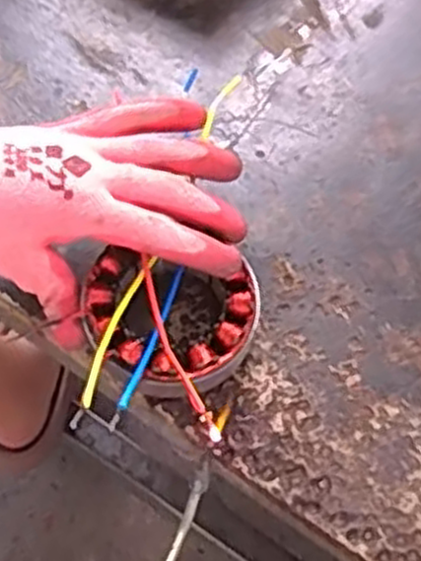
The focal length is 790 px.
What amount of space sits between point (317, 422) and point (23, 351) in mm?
377

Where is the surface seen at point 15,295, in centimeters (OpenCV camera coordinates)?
(-10.6, 0.8, 43.2)

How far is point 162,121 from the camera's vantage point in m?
0.403

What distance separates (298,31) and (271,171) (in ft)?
0.355

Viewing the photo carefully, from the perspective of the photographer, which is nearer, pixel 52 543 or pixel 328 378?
pixel 328 378

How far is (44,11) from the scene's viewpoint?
516 millimetres

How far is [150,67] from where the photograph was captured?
0.500 meters

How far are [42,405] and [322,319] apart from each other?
408 millimetres

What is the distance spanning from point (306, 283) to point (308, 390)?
6.3 centimetres

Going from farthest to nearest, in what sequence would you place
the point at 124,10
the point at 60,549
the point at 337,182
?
the point at 60,549 → the point at 124,10 → the point at 337,182

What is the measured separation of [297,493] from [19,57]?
313mm

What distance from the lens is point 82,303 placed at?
0.391 metres

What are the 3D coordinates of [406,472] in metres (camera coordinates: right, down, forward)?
(0.098, 0.097, 0.392)

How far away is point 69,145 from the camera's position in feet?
1.262

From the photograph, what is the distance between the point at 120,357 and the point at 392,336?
0.149m

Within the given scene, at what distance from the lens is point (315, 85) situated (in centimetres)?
49.7

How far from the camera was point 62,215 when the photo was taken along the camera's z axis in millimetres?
368

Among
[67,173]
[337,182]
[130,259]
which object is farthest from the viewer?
[337,182]

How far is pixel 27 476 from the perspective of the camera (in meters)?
0.949

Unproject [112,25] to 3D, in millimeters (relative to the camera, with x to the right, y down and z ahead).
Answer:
(-62, -163, 511)

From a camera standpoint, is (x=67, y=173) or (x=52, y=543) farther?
(x=52, y=543)

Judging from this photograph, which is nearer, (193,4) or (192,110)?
(192,110)

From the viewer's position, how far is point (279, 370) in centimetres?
41.5
